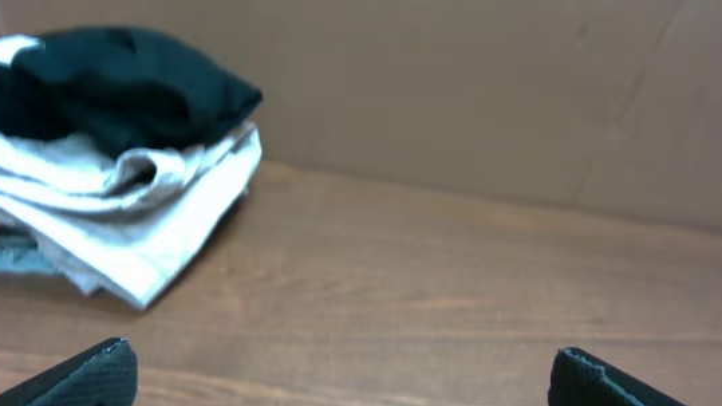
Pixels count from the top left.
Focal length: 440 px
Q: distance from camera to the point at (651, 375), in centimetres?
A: It's 37.3cm away.
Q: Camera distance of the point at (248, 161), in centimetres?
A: 46.1cm from the camera.
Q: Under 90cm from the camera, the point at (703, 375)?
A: yes
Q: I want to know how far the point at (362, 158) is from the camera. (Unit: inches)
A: The point at (362, 158) sits about 24.4in away.
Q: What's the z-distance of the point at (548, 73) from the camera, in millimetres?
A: Somewhere near 558mm.
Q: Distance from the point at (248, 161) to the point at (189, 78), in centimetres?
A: 11.3cm
